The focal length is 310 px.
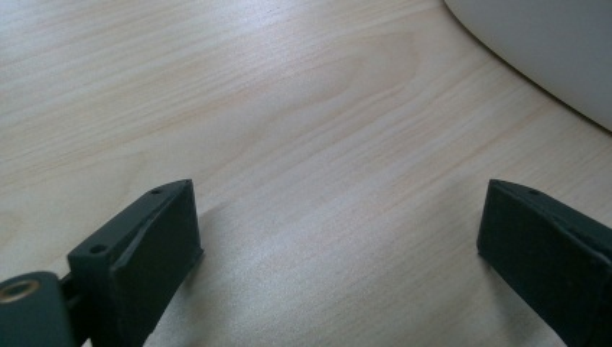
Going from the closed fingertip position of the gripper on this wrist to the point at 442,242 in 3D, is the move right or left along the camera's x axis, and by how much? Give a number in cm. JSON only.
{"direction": "right", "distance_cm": 3.5}

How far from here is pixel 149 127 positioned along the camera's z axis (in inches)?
4.85

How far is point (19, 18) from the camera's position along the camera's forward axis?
152 millimetres

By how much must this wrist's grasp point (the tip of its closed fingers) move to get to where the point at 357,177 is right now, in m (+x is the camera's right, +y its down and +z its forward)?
(0.009, -0.006, 0.000)

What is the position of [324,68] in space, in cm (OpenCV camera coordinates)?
(0.8, -4.6, 13.8)

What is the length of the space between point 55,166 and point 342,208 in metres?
0.107

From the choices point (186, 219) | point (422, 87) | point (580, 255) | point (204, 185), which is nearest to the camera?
point (580, 255)

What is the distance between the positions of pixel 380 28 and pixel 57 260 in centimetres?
16.0

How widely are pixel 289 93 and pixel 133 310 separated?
9.7 cm

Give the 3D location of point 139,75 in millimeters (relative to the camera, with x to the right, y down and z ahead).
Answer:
(-73, -43, 136)

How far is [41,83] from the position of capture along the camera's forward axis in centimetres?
13.4

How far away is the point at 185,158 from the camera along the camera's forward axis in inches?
4.61

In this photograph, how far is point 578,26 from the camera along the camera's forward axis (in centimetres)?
11.1

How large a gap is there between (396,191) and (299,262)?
0.137 ft

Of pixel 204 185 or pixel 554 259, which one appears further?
pixel 204 185

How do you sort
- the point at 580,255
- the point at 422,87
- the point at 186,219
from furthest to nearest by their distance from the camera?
the point at 422,87 > the point at 186,219 > the point at 580,255

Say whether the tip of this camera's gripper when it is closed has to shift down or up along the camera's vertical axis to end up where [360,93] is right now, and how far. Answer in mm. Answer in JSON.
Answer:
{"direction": "up", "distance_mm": 41}

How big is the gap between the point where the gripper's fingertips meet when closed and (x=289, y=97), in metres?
0.046

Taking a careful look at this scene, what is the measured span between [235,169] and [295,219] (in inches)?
1.14

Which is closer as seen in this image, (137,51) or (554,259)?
(554,259)

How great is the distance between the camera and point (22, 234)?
10.4 cm

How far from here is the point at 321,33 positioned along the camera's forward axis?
148 millimetres

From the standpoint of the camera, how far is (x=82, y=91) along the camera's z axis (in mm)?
132

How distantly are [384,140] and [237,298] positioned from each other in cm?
7.6

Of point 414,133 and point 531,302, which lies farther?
point 414,133

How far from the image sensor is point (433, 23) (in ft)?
0.499

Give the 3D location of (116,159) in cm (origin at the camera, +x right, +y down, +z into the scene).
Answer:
(-7.1, -0.5, 11.7)
